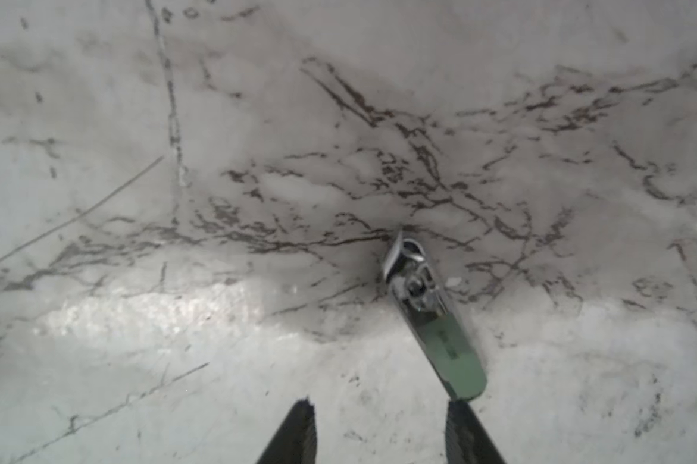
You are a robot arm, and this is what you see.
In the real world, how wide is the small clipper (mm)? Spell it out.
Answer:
Twelve millimetres
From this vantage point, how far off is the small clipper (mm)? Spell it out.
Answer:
One hundred six millimetres
